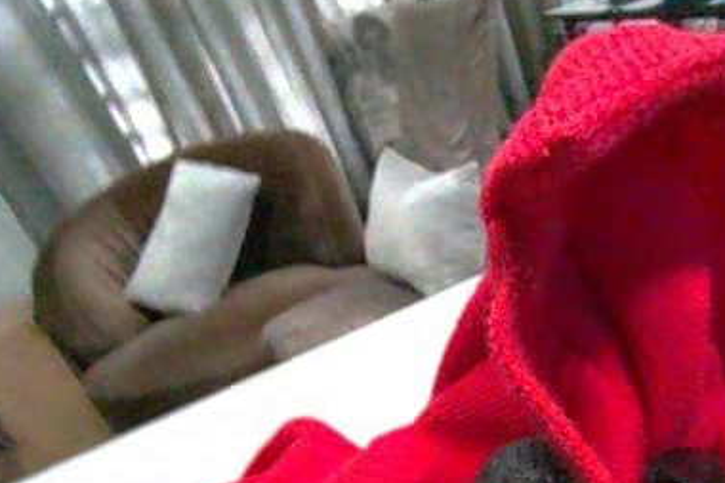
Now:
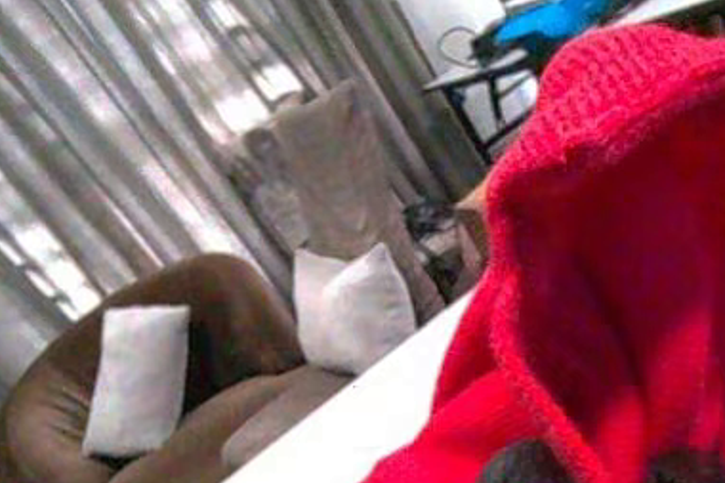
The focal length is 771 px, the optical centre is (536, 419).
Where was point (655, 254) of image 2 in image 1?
moved
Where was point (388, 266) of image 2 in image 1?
[474, 186]
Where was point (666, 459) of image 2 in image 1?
on the gripper
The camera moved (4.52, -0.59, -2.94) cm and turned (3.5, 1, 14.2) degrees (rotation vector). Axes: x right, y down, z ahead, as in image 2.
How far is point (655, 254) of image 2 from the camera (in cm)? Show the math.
Match in image 1: it moved, so can't triangulate
Depth by eye ≈ 9.0 cm
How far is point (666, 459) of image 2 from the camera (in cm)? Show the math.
Match in image 1: it moves with the camera, so can't triangulate
Depth by eye ≈ 8.3 cm
